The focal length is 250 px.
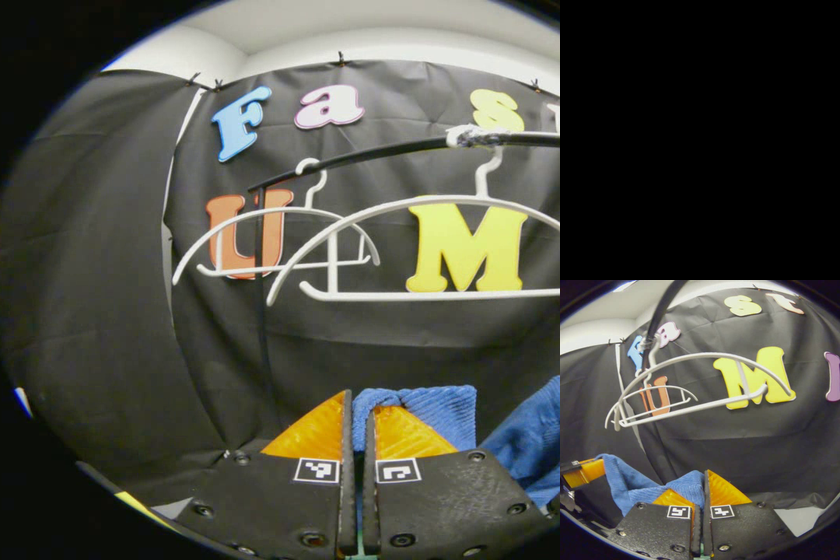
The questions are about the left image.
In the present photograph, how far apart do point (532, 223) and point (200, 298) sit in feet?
3.272

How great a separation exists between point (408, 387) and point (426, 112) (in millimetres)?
907

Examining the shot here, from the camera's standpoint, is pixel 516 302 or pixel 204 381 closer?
pixel 516 302

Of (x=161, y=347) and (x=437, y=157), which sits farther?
(x=161, y=347)

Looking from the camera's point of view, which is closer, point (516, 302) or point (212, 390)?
point (516, 302)

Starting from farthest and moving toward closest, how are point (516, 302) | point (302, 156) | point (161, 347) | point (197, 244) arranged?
point (161, 347), point (302, 156), point (516, 302), point (197, 244)

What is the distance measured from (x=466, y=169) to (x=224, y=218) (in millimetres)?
694

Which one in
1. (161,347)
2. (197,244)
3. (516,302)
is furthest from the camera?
(161,347)

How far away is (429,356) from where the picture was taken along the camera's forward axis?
528mm

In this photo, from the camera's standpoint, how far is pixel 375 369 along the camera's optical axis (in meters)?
0.598

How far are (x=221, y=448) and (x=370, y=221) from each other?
1238 mm

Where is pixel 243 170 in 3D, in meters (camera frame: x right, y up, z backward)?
(-0.136, 0.367, -0.690)

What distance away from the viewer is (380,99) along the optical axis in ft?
1.648

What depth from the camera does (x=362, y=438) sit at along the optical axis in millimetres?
80

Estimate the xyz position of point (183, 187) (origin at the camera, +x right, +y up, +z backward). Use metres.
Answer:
(-0.352, 0.345, -0.757)

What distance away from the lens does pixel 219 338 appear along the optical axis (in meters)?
0.803

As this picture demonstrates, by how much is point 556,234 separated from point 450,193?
1.091 feet

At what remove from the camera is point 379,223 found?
56.5 centimetres

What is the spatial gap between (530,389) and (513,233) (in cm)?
58.4

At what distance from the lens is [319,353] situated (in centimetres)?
65.8

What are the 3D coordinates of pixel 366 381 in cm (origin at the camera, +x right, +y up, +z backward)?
(22.5, -32.7, -61.3)

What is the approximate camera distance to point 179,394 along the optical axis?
2.610 ft

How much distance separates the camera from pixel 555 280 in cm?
33.7
